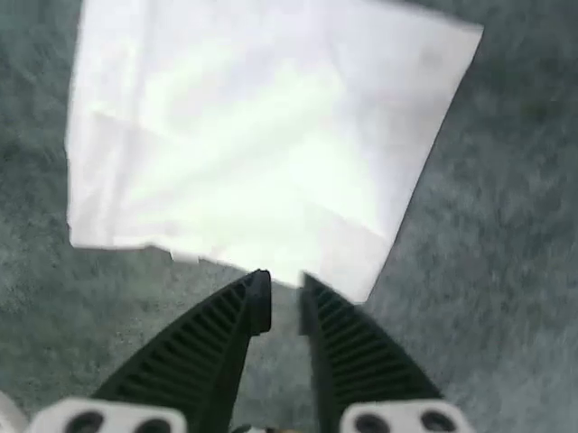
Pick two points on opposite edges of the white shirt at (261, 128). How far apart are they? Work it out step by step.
Physical size: about 18.8 cm
Opposite edges: (69, 91), (424, 161)
Apparent size = sqrt((424 - 69)^2 + (161 - 91)^2) = 362 px
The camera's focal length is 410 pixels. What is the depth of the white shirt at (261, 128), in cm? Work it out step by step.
Depth = focal length * physical size / apparent size = 410 * 18.8 / 362 = 21.3 cm
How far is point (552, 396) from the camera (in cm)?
26.9
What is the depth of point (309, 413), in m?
0.274
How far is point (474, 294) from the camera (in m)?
0.243
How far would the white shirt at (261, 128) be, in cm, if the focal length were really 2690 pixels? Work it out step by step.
Depth = focal length * physical size / apparent size = 2690 * 18.8 / 362 = 139.7 cm
